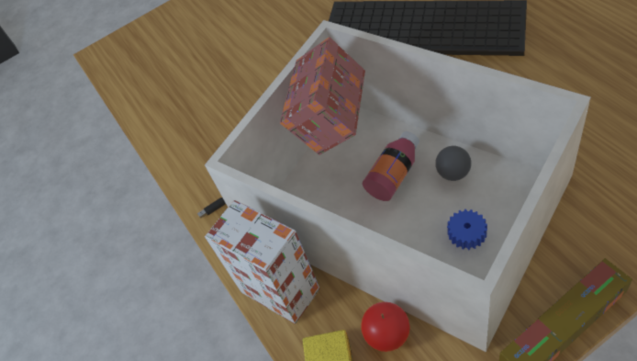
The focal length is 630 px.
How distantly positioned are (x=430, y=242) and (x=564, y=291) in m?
0.185

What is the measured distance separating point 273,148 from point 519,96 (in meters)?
0.357

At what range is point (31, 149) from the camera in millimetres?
2282

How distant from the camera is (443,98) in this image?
92.7cm

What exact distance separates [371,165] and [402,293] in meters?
0.255

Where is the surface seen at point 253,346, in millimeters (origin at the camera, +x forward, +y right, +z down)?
(1693, -172, 443)

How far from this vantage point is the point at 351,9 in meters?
1.194

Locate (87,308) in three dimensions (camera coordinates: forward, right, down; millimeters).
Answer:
(1857, -676, 374)

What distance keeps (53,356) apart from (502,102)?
4.878ft

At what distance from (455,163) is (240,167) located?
0.308m

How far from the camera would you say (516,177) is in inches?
36.75

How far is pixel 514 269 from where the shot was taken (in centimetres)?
75.3

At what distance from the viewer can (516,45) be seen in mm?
1064

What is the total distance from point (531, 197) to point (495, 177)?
222 millimetres

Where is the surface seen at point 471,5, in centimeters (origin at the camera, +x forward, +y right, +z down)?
(113.9, 27.7, -31.6)

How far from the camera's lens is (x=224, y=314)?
176.3 cm

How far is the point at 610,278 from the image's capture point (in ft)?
2.577

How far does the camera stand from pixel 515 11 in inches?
43.73
